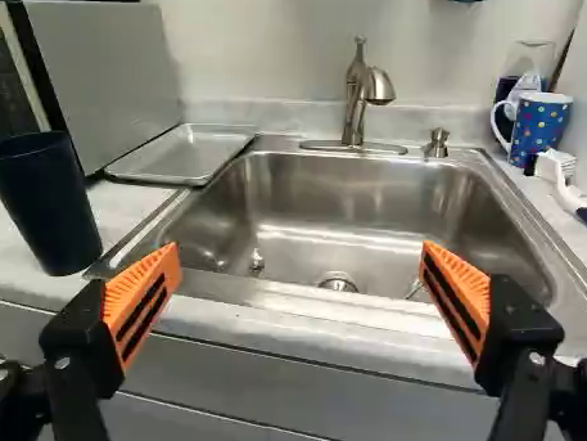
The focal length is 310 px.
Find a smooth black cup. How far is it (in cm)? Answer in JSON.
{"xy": [32, 171], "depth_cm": 32.7}
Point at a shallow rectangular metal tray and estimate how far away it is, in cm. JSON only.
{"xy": [186, 156], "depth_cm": 72.8}
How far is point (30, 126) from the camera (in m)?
0.506
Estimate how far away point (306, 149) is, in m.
0.757
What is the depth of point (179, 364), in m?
0.382
